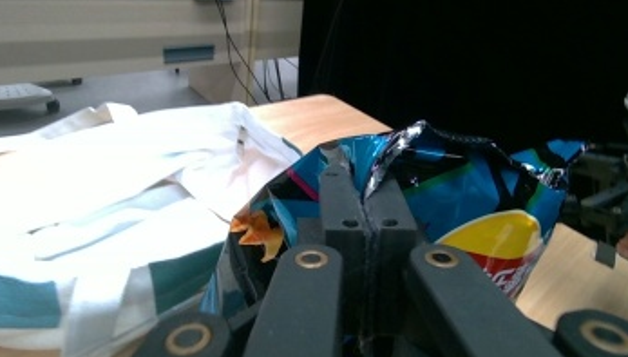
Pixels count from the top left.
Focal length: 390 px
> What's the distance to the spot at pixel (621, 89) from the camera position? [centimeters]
Approx. 102.9 cm
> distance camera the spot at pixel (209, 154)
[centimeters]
Approx. 43.3 cm
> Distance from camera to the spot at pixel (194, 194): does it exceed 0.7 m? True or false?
False
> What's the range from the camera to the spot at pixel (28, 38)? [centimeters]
Approx. 120.5 cm
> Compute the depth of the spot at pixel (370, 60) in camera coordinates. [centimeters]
Approx. 163.5 cm
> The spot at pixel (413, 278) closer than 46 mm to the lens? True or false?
False
